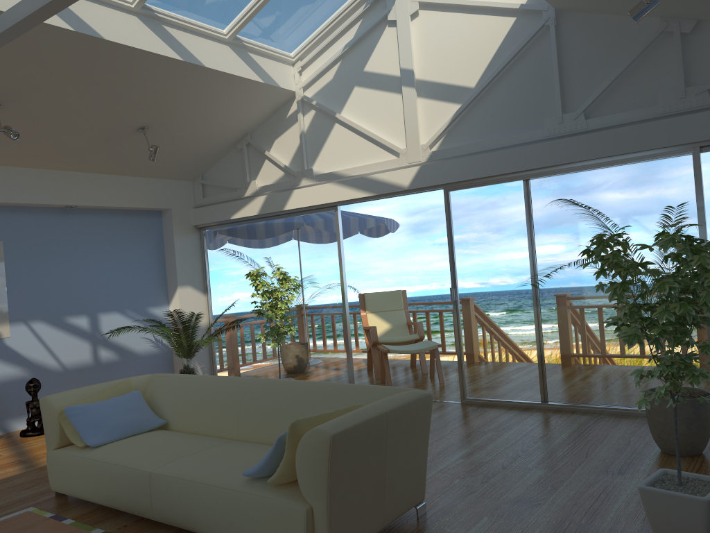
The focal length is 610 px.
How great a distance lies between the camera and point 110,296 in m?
6.89

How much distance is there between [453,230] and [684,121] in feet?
6.61

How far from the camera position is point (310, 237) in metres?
6.67

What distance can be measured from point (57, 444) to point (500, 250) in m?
3.68

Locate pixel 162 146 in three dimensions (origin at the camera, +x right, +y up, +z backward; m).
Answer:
(-2.07, 1.29, -6.63)

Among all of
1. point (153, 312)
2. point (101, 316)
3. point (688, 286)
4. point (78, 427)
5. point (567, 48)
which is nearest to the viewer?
point (688, 286)

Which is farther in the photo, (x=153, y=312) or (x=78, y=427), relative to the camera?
(x=153, y=312)

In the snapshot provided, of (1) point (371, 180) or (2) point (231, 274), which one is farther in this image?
(2) point (231, 274)

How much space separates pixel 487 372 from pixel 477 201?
1.51 metres

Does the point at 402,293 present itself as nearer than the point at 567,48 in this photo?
No

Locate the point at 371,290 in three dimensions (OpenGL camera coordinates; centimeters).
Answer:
(35, -50, -1274)

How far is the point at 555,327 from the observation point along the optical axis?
5.08m

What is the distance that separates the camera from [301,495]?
8.84ft

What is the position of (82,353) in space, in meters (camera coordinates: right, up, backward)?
(-2.91, -0.93, -6.58)

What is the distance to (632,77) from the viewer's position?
15.3 feet

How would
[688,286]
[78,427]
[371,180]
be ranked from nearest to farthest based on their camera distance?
[688,286] < [78,427] < [371,180]

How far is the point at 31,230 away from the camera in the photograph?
6236 millimetres

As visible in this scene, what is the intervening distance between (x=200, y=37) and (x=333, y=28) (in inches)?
55.7

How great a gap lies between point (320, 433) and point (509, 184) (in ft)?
11.0

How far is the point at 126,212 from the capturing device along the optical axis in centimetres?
712

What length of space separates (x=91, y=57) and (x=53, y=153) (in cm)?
144

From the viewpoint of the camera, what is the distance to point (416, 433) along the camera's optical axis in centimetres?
310

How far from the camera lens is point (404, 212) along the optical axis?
1263 centimetres
